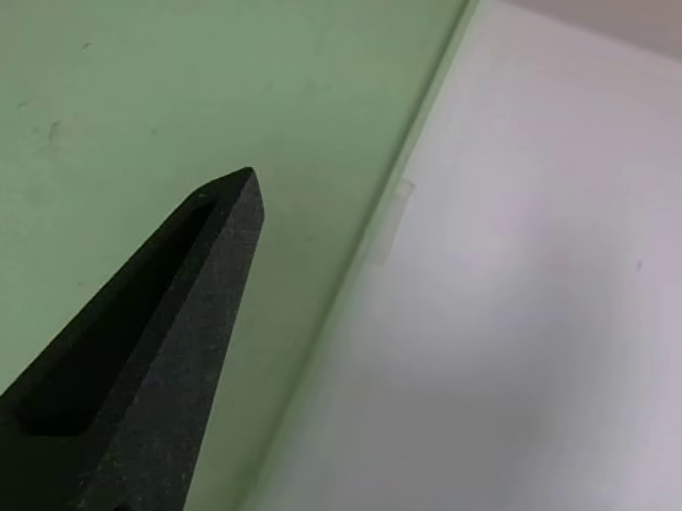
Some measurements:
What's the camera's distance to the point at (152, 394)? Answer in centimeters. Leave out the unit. 8.4
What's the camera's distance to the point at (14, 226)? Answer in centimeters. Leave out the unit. 25.9
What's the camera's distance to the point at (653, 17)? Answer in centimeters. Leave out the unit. 28.5
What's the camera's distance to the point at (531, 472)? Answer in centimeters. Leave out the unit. 22.4
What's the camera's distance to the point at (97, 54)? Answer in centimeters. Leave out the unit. 28.2
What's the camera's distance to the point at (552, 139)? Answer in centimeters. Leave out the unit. 26.6
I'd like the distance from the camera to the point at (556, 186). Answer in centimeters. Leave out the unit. 25.9
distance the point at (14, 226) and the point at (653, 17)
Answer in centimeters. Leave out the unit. 23.0
